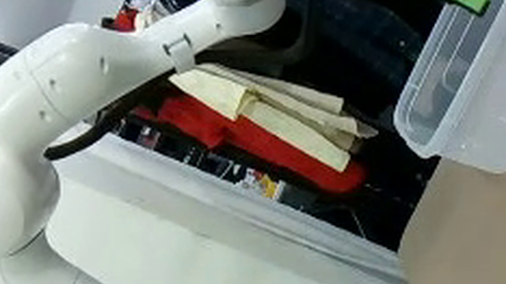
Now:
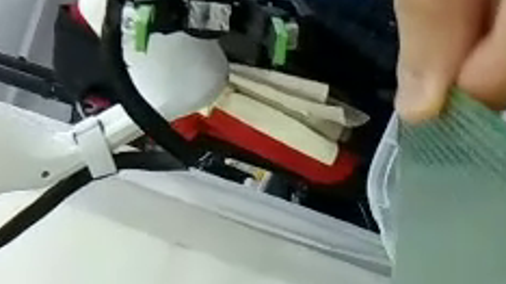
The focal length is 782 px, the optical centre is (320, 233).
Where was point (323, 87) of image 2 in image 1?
[338, 101]
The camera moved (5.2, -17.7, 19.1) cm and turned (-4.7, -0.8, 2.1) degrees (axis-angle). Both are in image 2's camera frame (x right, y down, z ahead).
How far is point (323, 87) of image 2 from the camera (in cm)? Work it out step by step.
Same point in image 1: (338, 101)
Lens distortion: small
Corrected for the turn = (338, 101) rotated by (4.7, 0.8, -2.1) degrees = (343, 33)
Shift in y = 33 − 87 = -54 px
Pixels from centre = 33 − 233 = -200 px
Depth = (focal length × move down − pixels from centre × move ahead) ÷ shift = (782 × (-17.7) − (-200) × 19.1) ÷ (-54) = (-13841.4 − (-3820)) ÷ (-54) = -10021.4 ÷ (-54) = 185.6 cm
